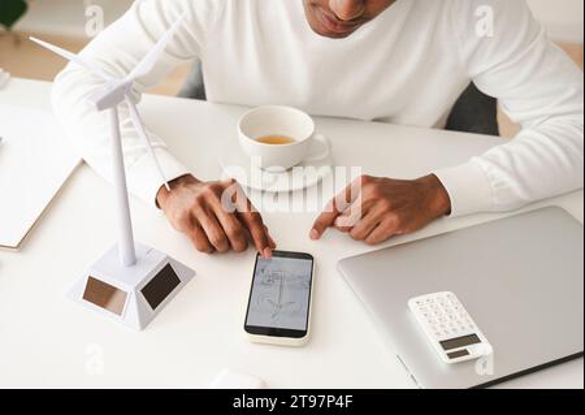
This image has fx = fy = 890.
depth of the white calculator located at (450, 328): The white calculator located at (450, 328) has a depth from the camera of 103.9cm.
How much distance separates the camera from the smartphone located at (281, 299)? Seen from the camera, the smartphone located at (281, 299) lies at a depth of 107.2cm.
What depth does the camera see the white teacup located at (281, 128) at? The photo places the white teacup located at (281, 128) at a depth of 130.0cm.
